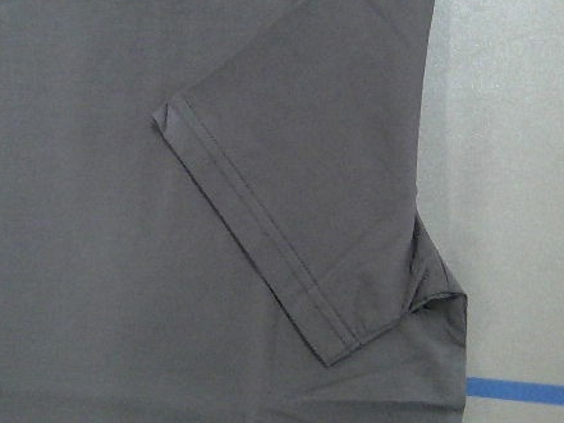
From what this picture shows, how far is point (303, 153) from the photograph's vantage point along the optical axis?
33.4 cm

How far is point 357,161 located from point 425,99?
0.166 ft

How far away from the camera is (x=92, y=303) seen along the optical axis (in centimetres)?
33.8

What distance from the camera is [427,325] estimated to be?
31.7cm

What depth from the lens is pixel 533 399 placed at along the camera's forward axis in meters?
0.308

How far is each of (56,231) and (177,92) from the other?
10.9cm

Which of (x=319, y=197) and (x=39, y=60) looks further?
(x=39, y=60)

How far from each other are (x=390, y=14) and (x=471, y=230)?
0.128 metres

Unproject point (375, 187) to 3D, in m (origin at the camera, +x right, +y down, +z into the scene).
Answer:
(0.051, -0.013, 0.328)

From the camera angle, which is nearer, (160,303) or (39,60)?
(160,303)

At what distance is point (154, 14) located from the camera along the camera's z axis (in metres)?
0.354

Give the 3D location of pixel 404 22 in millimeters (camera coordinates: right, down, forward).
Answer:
(68, -106, 336)

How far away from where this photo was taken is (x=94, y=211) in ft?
1.128

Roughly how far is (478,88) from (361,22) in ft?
0.246

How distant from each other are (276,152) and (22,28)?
17.8cm

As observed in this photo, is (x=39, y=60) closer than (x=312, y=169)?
No

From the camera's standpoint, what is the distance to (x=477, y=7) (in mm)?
333

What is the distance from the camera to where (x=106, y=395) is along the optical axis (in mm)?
331

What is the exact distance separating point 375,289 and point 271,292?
0.057 m

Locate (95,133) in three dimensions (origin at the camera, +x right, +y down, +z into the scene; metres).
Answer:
(-0.111, -0.046, 0.349)

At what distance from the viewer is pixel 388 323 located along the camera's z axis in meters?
0.319
